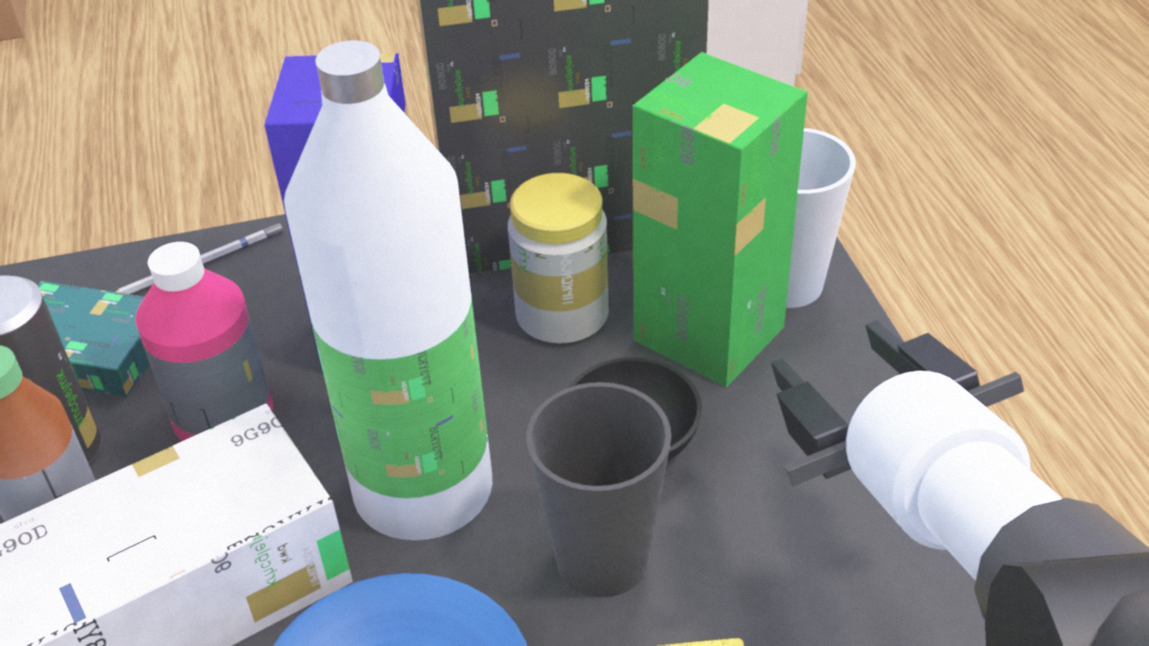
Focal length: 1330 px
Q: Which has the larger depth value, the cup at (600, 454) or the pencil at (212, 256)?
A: The pencil
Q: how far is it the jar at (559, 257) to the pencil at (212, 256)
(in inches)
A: 11.6 inches
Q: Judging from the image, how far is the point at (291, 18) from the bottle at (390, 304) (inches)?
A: 85.7 inches
